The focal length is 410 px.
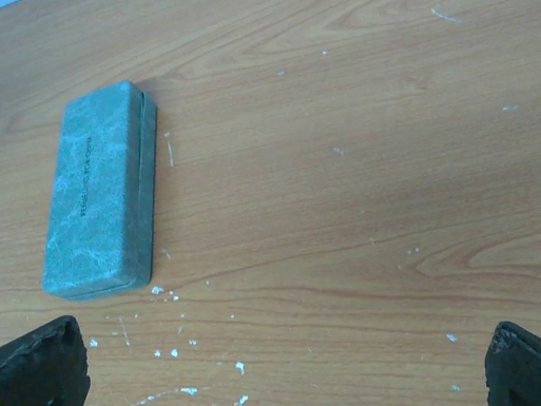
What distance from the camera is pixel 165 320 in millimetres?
267

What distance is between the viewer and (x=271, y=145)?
0.950 feet

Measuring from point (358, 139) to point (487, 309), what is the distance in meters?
0.12

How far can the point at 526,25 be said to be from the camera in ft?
0.83

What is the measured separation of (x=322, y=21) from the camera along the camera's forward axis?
317 millimetres

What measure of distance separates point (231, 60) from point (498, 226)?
234mm

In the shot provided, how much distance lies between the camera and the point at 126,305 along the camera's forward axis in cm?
28.2

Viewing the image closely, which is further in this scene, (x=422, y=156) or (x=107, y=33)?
(x=107, y=33)

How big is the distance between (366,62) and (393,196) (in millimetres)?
105

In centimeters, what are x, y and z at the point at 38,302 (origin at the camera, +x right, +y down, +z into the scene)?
(-17.3, 7.4, 31.1)

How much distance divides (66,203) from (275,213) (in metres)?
0.15

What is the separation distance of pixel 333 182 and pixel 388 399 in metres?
0.12

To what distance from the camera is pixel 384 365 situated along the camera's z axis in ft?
0.69

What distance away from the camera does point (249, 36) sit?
0.34 metres

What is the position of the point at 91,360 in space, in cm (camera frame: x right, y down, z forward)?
(-11.8, 10.4, 27.5)

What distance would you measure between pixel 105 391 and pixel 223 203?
14.0cm

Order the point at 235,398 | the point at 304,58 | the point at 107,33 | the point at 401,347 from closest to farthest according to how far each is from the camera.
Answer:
the point at 401,347, the point at 235,398, the point at 304,58, the point at 107,33

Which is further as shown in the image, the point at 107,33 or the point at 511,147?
the point at 107,33

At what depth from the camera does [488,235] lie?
21.6 centimetres

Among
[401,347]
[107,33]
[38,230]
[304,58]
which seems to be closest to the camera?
[401,347]

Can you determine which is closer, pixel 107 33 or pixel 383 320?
pixel 383 320

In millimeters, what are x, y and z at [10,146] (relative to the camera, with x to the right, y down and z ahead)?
(-252, -55, 400)

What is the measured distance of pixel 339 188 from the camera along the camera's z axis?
0.846 ft
